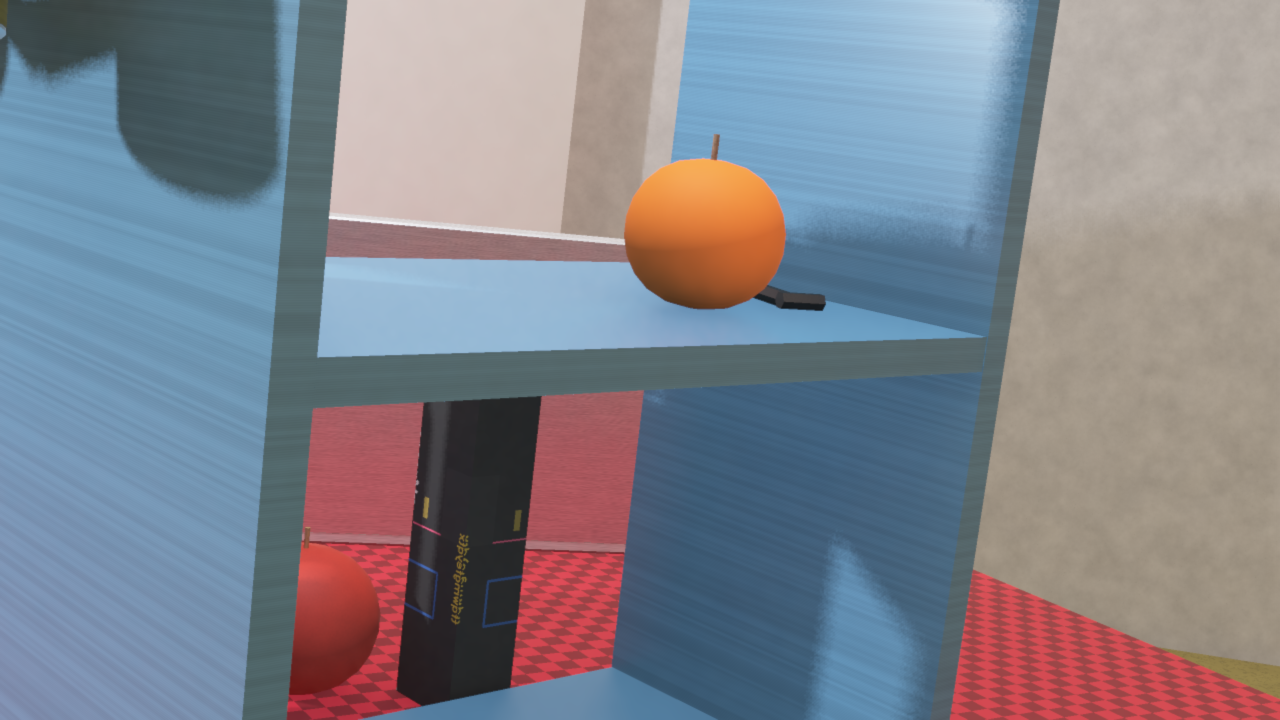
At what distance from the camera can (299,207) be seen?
0.444 metres

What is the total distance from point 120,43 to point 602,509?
2.045ft

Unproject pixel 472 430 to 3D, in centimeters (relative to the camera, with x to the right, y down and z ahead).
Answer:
(-7.7, 3.3, 76.5)

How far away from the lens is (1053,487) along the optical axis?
328.3 centimetres

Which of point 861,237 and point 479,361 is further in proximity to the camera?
point 861,237

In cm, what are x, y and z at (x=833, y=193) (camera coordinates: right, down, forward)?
(8.5, -7.3, 73.0)

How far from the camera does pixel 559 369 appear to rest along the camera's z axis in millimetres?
519

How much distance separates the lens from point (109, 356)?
0.518m

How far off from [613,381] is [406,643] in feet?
1.055

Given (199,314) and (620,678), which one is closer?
(199,314)

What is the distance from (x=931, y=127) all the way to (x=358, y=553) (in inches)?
19.93

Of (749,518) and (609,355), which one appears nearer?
(609,355)

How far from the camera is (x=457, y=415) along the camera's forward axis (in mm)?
774

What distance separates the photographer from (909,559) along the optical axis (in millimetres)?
705

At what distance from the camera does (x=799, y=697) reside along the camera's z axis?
2.469 ft

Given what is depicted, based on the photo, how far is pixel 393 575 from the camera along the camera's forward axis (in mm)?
1001

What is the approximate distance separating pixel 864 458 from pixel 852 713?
0.372ft
